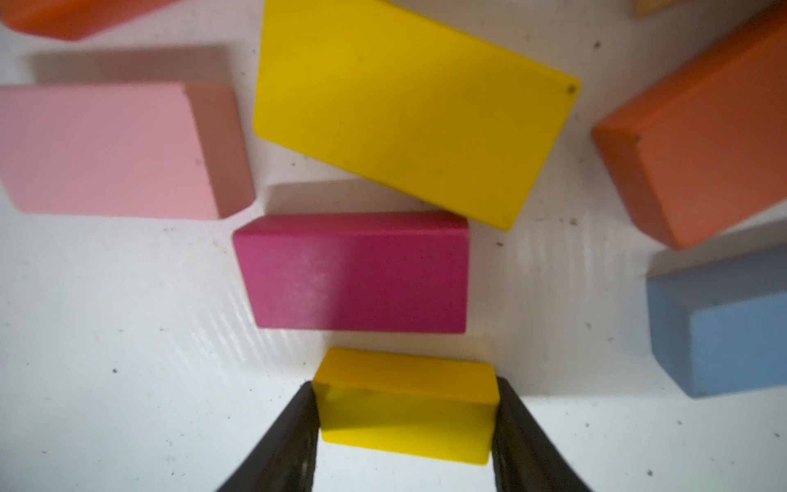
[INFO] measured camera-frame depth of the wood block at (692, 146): 5.5 cm
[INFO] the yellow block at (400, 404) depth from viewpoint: 8.6 cm
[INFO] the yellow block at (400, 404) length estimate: 5.7 cm
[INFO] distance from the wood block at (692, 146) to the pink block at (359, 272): 7.5 cm
